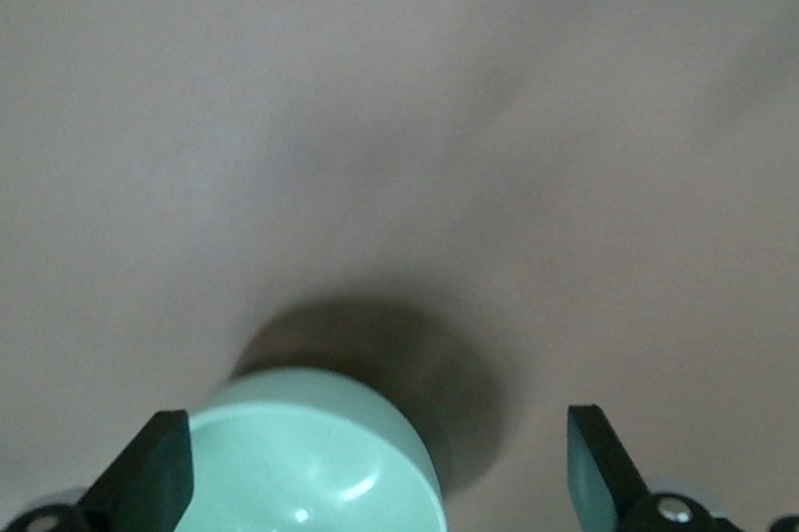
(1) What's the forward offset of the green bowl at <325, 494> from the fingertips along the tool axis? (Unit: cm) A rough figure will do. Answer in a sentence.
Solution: Along the tool axis, the green bowl at <325, 494> sits beyond the tool tip by 13 cm.
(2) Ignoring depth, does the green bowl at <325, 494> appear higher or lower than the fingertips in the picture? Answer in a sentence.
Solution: In the picture, the green bowl at <325, 494> appears lower than the fingertips.
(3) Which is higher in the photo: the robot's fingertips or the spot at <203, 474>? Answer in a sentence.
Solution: The robot's fingertips are higher in the photo.
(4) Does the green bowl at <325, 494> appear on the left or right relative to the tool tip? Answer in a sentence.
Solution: To reach the green bowl at <325, 494>, the hand has to go left.
